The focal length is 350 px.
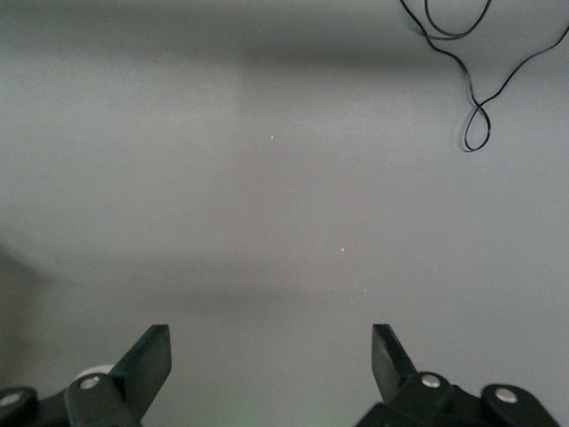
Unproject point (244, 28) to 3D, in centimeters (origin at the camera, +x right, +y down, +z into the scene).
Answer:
(-7.3, -31.8, 58.1)

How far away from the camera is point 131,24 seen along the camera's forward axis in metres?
0.592

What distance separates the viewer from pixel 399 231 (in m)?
0.615

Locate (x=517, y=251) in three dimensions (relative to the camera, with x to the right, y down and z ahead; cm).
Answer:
(41.0, 6.5, 60.5)

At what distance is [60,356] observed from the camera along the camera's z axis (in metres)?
0.697

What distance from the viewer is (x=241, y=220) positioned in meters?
0.630

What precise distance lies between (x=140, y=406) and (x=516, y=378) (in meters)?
0.749

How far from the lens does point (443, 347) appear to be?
641 mm

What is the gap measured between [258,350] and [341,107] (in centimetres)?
47.8

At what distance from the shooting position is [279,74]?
23.18 inches

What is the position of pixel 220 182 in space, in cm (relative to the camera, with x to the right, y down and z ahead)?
(-11.9, -5.8, 62.2)

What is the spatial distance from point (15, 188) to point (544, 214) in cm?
96.9

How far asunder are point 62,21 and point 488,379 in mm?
1013

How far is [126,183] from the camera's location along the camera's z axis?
0.634 m

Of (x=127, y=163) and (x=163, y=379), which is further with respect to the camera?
(x=127, y=163)

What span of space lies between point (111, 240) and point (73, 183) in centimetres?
12.7

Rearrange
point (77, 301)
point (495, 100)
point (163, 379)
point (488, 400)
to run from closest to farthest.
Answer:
1. point (488, 400)
2. point (163, 379)
3. point (495, 100)
4. point (77, 301)

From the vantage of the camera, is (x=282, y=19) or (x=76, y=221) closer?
(x=282, y=19)

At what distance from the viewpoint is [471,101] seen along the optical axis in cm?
57.4

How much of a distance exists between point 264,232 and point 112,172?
0.303 metres

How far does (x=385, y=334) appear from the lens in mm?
136

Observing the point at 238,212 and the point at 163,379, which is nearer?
the point at 163,379

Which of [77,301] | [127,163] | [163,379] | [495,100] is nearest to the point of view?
[163,379]
